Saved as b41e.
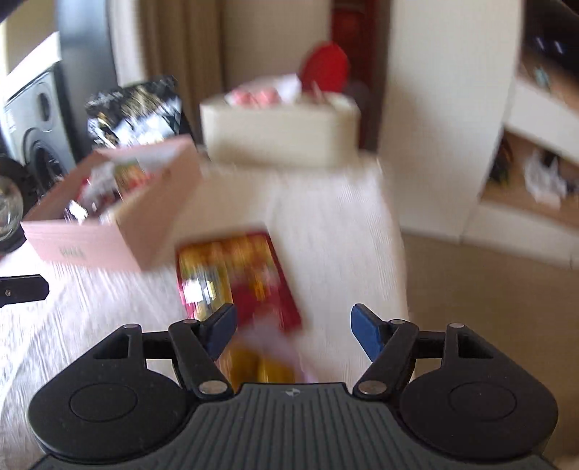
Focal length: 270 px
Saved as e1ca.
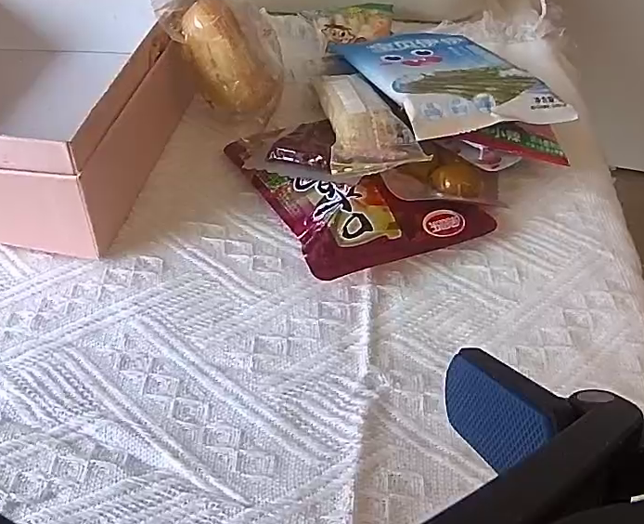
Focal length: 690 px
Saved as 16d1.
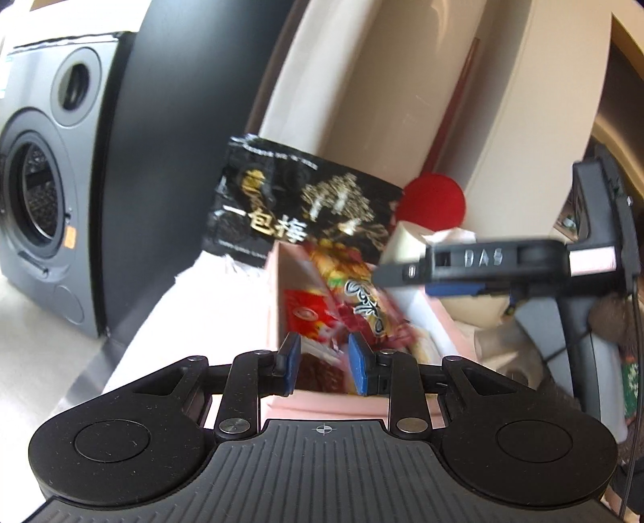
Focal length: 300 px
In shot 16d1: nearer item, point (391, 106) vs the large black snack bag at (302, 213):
the large black snack bag at (302, 213)
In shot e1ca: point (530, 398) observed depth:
105 millimetres
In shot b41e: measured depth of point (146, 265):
239 millimetres
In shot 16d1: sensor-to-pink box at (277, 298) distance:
231 millimetres
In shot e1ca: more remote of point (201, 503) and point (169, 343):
point (169, 343)
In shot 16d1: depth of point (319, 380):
211 millimetres
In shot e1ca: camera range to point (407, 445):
251 millimetres
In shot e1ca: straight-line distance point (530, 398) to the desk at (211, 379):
182 millimetres
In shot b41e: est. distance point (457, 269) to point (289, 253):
952 millimetres
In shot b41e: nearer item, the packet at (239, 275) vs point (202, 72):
the packet at (239, 275)
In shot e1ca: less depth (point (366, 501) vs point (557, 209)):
point (366, 501)
